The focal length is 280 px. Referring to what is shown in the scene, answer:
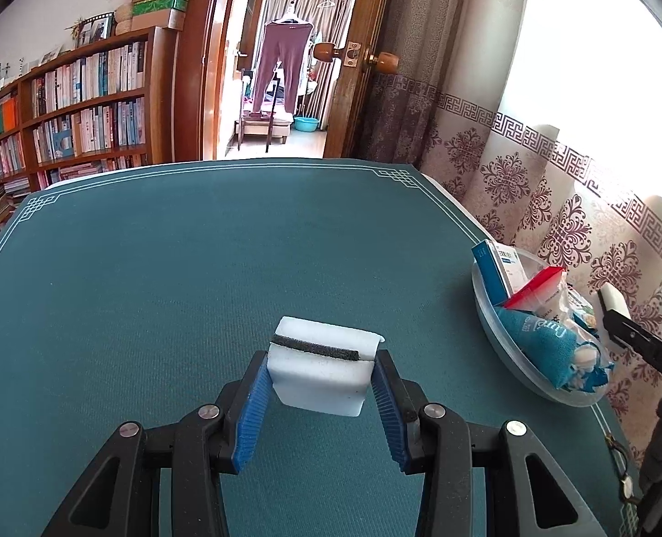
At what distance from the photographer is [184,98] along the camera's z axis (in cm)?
96.2

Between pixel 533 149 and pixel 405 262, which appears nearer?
pixel 405 262

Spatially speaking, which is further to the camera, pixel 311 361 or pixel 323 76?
pixel 323 76

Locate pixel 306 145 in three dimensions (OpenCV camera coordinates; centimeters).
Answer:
(-28.3, -148.5, 315.9)

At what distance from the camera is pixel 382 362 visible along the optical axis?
106 millimetres

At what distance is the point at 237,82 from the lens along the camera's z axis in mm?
2264

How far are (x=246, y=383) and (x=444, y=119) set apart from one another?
0.81 meters

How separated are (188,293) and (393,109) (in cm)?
81.3

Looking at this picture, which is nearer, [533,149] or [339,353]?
[339,353]

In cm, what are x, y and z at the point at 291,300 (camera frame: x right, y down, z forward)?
(-3.3, 2.7, 23.2)

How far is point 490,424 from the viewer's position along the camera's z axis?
17.1cm

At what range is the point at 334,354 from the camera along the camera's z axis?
114mm

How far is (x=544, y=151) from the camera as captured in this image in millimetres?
459

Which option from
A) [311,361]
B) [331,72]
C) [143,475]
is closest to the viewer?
[143,475]

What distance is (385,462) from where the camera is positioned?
145 mm

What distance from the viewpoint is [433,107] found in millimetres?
720

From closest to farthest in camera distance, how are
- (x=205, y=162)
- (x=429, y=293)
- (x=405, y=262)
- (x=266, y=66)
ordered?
1. (x=429, y=293)
2. (x=405, y=262)
3. (x=205, y=162)
4. (x=266, y=66)

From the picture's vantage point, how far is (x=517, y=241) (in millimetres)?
500

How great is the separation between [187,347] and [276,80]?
2.85 meters

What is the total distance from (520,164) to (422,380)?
0.58 metres

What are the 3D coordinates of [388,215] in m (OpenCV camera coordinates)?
(0.078, -0.072, 0.372)

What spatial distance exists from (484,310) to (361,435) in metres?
0.15

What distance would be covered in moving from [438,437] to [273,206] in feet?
1.03
